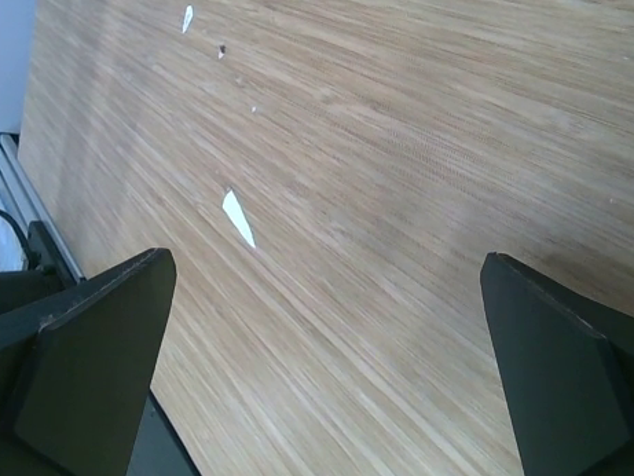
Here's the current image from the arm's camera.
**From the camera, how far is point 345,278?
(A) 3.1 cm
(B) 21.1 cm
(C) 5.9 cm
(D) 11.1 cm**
B

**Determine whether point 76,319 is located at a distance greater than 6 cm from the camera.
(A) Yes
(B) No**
A

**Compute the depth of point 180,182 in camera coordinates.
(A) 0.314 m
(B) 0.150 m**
A

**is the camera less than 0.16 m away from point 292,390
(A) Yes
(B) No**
B

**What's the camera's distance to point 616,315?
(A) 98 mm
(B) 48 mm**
A

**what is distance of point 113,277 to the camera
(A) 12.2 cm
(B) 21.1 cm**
A

